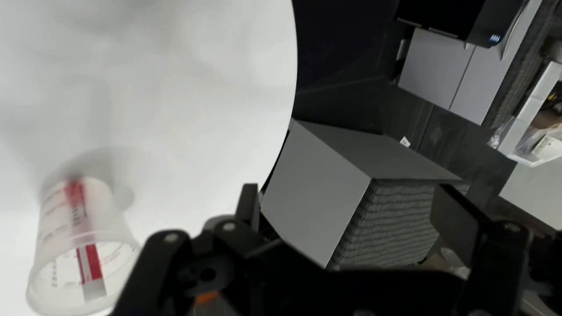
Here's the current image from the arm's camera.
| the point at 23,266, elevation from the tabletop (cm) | 0.0 |
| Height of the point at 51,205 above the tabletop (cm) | 2.0 |
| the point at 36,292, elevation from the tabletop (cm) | 9.2 |
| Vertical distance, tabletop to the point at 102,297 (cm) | 9.5 |
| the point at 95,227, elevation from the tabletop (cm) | 7.7 |
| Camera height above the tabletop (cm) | 32.4 |
